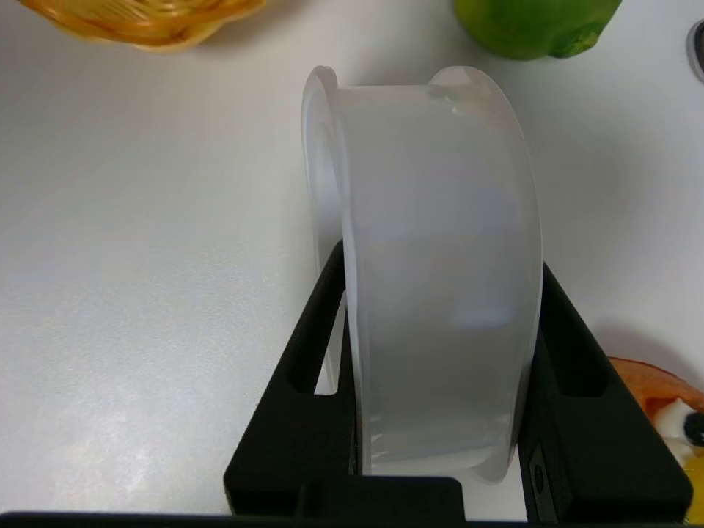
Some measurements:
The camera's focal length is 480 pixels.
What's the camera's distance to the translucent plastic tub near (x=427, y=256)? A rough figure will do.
3 inches
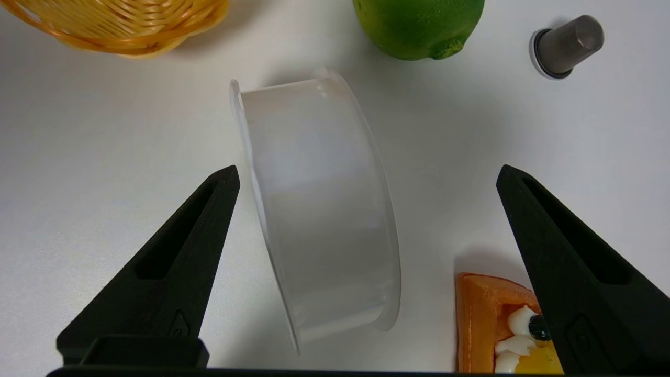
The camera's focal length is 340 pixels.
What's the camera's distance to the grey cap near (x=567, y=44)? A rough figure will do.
8 inches
